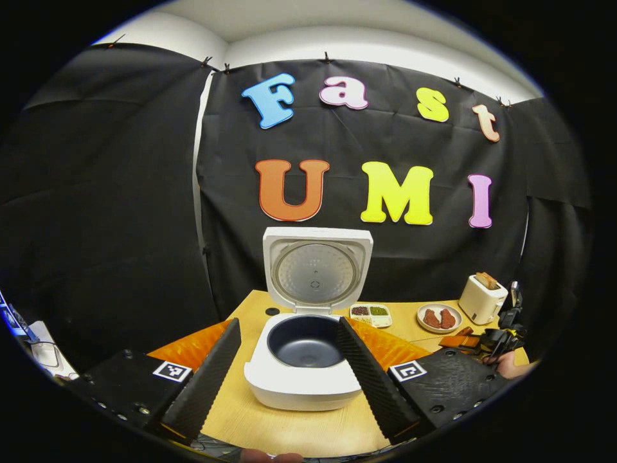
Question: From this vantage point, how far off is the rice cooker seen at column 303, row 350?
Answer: 42 cm

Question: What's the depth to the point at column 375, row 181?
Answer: 78 cm

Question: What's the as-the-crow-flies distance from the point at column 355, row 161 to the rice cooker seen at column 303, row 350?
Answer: 77 cm

